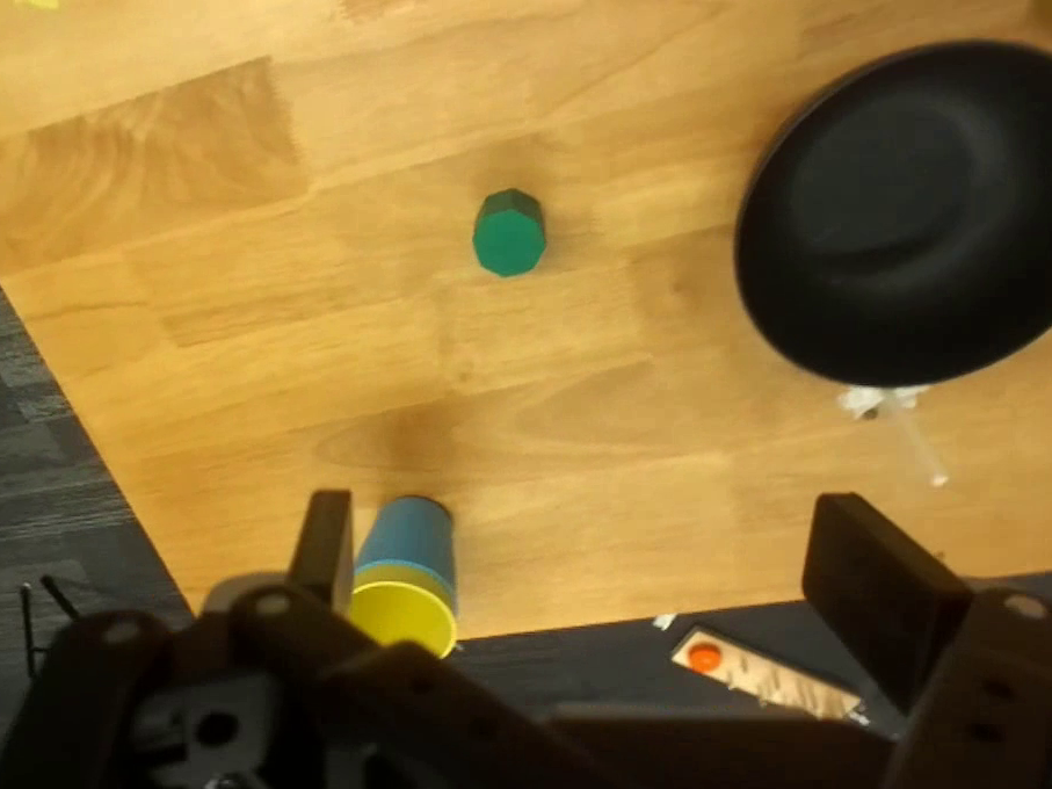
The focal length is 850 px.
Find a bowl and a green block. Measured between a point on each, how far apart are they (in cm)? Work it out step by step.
Bowl: pixel (937, 222), depth ≈ 46.3 cm
Green block: pixel (507, 237), depth ≈ 45.9 cm
Offset in the image plane ≈ 23.4 cm
Depth offset = 46.3 - 45.9 = 0.4 cm
Total distance = sqrt(offset in the image plane^2 + depth offset^2) = sqrt(23.4^2 + 0.4^2) = 23.4 cm
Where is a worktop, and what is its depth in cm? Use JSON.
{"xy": [320, 348], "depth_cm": 56.3}
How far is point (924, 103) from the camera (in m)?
0.430
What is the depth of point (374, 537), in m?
0.585
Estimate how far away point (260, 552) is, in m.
0.671
